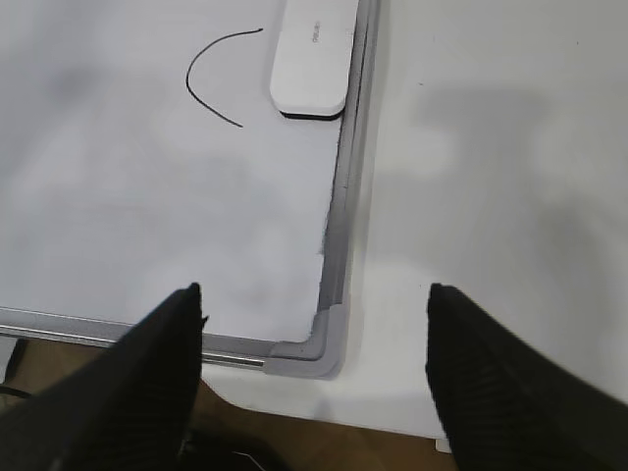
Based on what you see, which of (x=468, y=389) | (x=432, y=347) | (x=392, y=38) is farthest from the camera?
(x=392, y=38)

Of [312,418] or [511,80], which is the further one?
[511,80]

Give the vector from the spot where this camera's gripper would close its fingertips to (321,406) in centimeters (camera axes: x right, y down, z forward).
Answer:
(0.5, 10.2, 20.5)

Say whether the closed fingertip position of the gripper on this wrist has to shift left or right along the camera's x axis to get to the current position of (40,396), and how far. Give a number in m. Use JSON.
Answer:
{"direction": "left", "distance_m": 0.042}

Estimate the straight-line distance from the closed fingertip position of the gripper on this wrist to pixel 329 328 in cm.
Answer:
22.5

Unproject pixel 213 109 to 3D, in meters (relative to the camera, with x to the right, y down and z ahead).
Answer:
(-0.090, -0.095, 0.423)

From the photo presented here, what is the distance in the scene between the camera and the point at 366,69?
43.5 cm

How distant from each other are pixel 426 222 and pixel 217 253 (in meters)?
0.162

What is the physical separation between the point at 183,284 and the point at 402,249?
0.167 meters

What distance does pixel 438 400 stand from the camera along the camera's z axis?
0.363 feet

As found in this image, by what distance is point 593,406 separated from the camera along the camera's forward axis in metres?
0.069

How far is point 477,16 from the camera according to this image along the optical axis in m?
0.451

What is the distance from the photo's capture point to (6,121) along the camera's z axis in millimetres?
435

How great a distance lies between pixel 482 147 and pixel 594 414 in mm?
351

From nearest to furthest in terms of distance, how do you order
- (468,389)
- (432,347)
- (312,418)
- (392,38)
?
(468,389)
(432,347)
(312,418)
(392,38)

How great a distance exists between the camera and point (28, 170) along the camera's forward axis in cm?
41.1

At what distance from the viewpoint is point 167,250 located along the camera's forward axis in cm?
37.0

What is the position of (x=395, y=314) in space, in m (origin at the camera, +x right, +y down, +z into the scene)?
(0.057, 0.070, 0.347)

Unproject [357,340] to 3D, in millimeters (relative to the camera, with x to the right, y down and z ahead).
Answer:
(29, 87, 341)

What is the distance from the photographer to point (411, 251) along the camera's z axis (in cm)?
36.4

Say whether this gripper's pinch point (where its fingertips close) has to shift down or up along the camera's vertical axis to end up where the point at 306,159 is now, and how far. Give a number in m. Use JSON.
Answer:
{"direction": "up", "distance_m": 0.073}

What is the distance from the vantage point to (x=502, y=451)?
0.252 ft

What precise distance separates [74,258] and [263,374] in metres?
0.172

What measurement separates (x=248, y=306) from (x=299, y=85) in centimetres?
18.2

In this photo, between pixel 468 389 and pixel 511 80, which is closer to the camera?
pixel 468 389

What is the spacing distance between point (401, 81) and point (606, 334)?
0.828 ft

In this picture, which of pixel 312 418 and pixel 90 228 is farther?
pixel 90 228
